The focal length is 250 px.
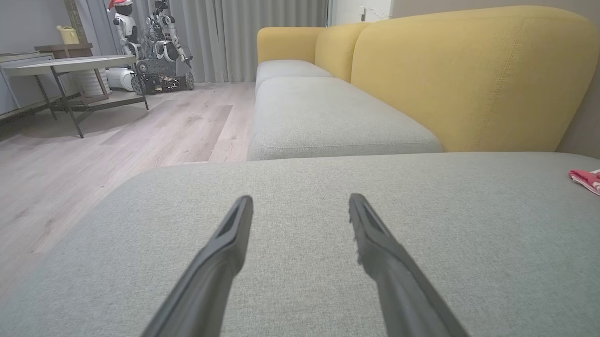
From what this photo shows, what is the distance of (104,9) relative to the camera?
9.583 ft

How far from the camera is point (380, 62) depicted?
1184mm

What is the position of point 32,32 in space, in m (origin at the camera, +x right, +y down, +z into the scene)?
(-2.423, -1.245, 2.102)

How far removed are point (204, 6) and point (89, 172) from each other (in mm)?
2857

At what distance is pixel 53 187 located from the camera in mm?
1065

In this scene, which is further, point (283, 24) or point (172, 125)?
point (283, 24)

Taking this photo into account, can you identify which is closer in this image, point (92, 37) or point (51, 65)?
point (51, 65)

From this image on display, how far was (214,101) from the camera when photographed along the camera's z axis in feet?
8.169

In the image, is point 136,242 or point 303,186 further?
point 303,186

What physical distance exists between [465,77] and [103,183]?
146.3 centimetres

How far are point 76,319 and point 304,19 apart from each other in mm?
3818

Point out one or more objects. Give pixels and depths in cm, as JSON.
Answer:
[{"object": "round table", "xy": [64, 65], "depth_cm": 145.2}]

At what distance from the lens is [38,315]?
20.6 cm

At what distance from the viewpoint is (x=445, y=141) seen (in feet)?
2.447

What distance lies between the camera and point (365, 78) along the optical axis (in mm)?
1367

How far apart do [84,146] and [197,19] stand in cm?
247.4

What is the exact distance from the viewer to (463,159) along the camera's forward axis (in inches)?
18.83

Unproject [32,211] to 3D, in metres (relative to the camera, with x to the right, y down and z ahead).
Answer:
(-1.072, 0.169, 0.915)
